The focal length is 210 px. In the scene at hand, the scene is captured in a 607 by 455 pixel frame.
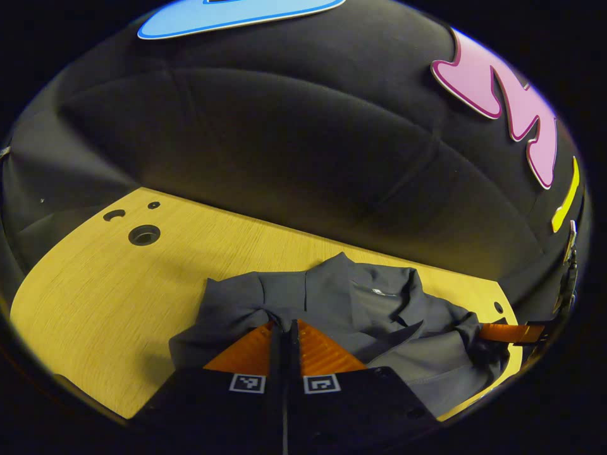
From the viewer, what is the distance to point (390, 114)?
172 millimetres

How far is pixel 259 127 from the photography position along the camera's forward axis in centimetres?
20.2

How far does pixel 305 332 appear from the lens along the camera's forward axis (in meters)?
0.118

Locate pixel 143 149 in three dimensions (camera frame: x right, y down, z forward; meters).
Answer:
(-0.254, -0.148, 0.228)

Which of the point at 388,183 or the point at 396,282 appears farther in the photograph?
the point at 396,282

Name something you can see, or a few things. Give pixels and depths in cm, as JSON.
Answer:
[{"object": "wooden tabletop", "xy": [135, 284], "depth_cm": 16.9}, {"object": "grey garment", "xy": [363, 316], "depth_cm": 22.8}]

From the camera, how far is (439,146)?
18.5 cm

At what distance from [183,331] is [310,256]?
217 millimetres

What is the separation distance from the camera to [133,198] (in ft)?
0.998

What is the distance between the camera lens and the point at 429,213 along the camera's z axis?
0.261 m

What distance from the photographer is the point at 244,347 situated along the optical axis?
9.5 cm

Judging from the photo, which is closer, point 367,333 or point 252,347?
point 252,347

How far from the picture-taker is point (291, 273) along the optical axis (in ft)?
0.852

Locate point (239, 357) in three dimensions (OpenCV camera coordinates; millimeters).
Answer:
(-32, 79, 83)

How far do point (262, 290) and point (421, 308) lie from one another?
245 mm

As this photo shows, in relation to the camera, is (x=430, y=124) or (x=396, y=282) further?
(x=396, y=282)

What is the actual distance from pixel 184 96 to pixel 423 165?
1.015 feet

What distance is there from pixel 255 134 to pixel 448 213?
298mm
